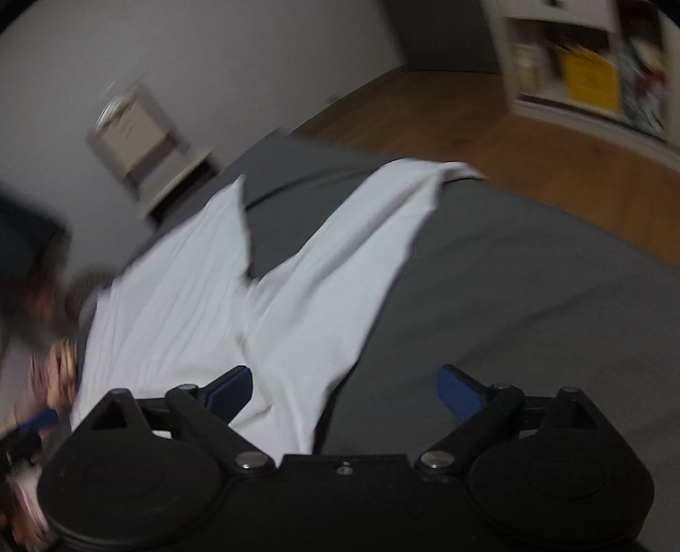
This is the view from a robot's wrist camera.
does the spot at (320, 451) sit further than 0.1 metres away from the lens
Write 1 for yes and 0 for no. 1
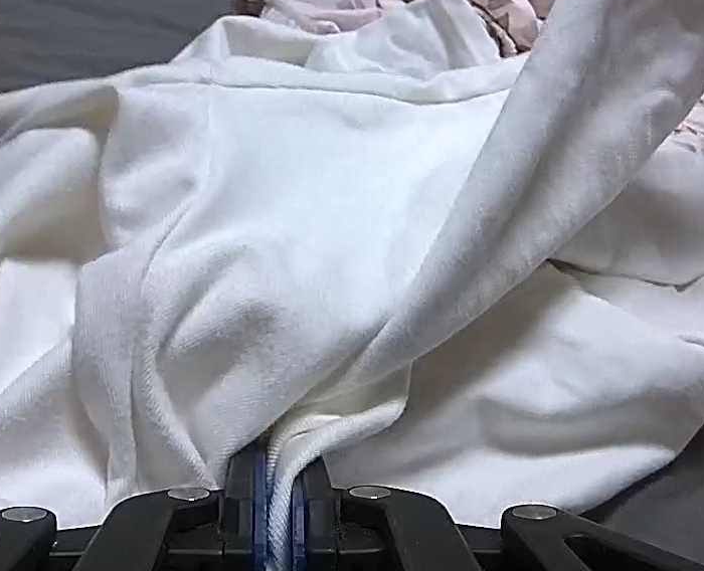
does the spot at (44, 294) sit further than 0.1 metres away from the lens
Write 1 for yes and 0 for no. 1
